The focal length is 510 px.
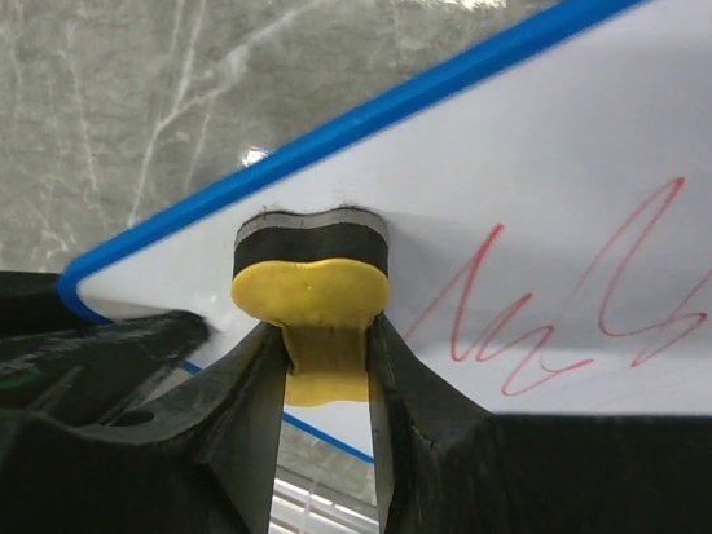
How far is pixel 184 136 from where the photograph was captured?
0.287 meters

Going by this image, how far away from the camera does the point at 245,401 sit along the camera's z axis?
3.37 inches

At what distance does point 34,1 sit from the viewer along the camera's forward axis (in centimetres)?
28.8

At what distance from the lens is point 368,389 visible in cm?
14.8

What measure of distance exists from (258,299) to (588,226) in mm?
85

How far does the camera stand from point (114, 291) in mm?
154

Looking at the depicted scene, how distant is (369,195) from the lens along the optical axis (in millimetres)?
126

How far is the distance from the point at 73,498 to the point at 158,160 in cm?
29.0

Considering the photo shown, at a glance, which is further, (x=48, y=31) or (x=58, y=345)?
(x=48, y=31)

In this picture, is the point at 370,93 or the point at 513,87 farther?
the point at 370,93

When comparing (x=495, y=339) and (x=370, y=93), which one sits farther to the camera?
(x=370, y=93)

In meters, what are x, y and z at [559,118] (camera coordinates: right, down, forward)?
(0.043, -0.031, 0.107)

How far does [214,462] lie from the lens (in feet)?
0.211

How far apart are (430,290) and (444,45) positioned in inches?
5.21

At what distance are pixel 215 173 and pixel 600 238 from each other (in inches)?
8.59

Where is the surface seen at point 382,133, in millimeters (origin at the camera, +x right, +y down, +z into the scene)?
(6, -30, 114)

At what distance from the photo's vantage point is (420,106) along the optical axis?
0.359 feet

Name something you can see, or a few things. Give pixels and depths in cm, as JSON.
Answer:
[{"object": "thin red scribble", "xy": [601, 323], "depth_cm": 15.6}, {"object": "small yellow eraser", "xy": [310, 286], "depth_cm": 12.2}]
